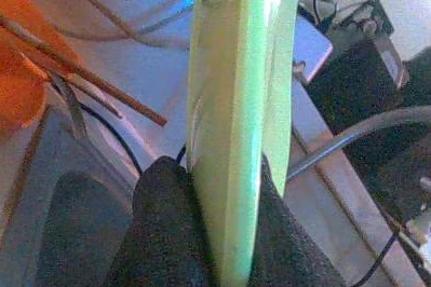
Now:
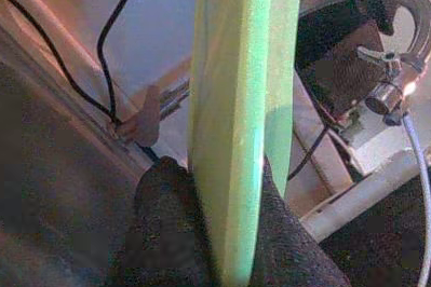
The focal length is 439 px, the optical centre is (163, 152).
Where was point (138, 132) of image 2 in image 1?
hidden
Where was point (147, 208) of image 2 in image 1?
on the gripper
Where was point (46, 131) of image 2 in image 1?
hidden
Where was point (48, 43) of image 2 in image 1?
[132, 158]
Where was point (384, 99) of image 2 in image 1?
out of view
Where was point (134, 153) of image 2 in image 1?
hidden
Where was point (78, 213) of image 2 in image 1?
out of view
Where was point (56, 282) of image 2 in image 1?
out of view
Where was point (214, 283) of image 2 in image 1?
on the gripper
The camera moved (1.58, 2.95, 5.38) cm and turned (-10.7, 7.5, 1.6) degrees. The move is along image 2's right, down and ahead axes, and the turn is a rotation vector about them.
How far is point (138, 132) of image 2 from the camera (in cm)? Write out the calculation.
Same point in image 1: hidden, so can't triangulate
Depth by eye ≈ 51.1 cm
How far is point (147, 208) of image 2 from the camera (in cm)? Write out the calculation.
Same point in image 1: it moves with the camera, so can't triangulate
Depth by eye ≈ 7.0 cm
